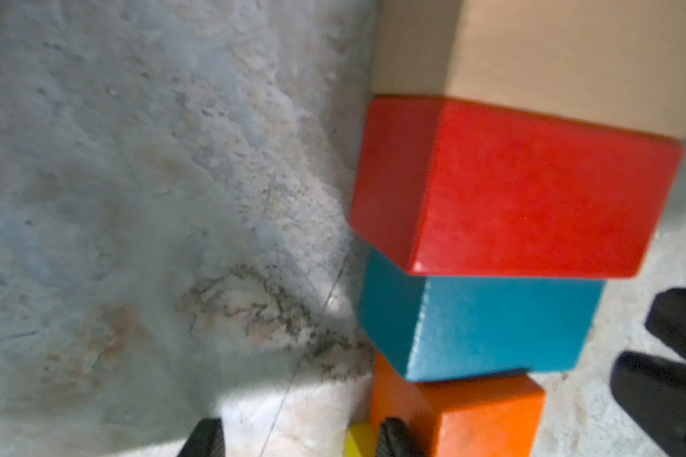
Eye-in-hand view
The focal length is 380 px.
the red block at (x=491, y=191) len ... 6.3cm.
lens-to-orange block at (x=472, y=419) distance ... 8.2cm.
